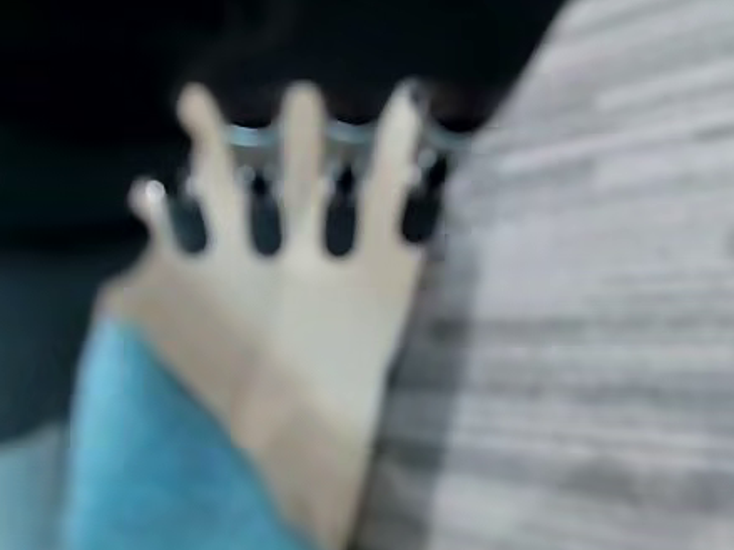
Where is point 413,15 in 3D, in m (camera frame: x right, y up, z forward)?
(0.006, 0.033, 0.073)

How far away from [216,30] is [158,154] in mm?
17

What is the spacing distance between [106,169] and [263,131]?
0.06 m

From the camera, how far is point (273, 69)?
75mm

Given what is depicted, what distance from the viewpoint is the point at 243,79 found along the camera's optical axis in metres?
0.08

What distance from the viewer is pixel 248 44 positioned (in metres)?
0.07

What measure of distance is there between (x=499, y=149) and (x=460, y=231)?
0.12m

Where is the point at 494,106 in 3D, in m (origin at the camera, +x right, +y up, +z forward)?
(0.020, 0.026, 0.090)

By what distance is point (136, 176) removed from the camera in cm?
7.0

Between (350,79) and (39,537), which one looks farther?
(39,537)

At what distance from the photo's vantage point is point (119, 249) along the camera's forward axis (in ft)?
0.25

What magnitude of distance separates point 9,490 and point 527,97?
72.0 centimetres

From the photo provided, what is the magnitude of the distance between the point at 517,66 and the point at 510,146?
0.62 m

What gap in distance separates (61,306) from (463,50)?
6.8cm

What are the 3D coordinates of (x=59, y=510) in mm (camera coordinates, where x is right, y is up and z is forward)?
(-68, -52, 105)

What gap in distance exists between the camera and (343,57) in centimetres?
7.6

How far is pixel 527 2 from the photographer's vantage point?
0.246ft

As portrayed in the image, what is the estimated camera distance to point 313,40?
0.07m

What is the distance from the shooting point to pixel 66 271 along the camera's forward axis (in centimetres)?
7.1
